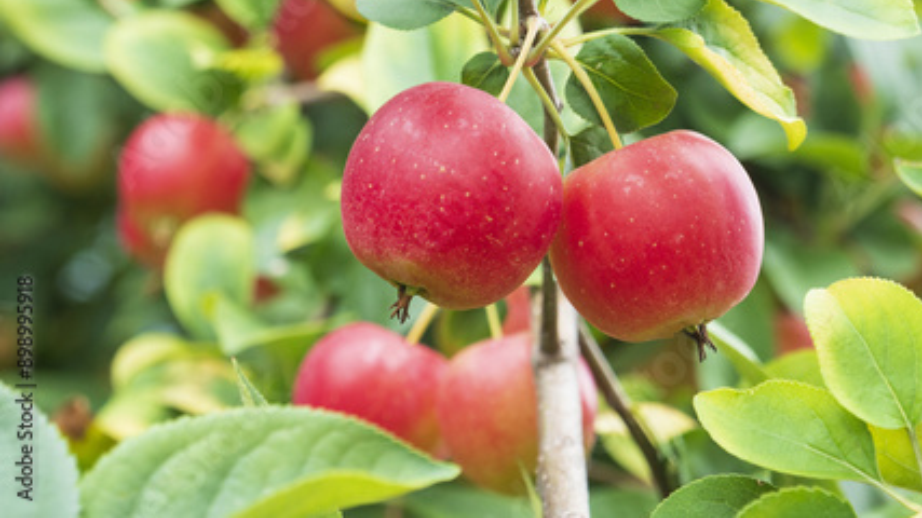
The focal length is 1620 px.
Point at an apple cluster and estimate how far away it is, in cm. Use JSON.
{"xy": [519, 212], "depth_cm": 34.9}
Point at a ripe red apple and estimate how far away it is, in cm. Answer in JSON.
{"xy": [450, 197], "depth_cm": 34.6}
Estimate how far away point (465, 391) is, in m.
0.463
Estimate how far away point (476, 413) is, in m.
0.460
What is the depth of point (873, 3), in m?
0.333
